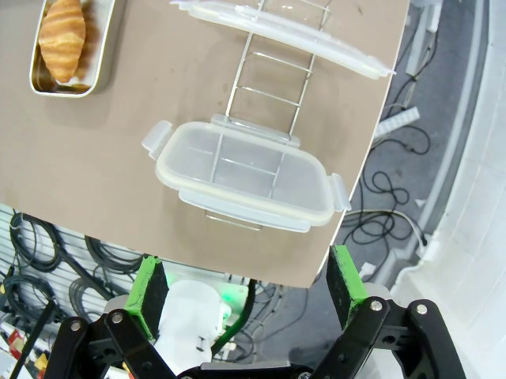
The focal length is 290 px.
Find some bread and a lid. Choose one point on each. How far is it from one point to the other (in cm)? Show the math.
Bread: pixel (62, 35), depth ≈ 28.2 cm
Lid: pixel (241, 175), depth ≈ 28.4 cm
Offset in the image plane ≈ 31.4 cm
Depth offset = 28.4 − 28.2 = 0.2 cm
Total distance = √(offset in the image plane² + depth offset²) = √(31.4² + 0.2²) = 31.4 cm
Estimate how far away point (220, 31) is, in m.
0.342
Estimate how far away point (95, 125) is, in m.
0.382
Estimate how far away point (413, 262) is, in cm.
145.1
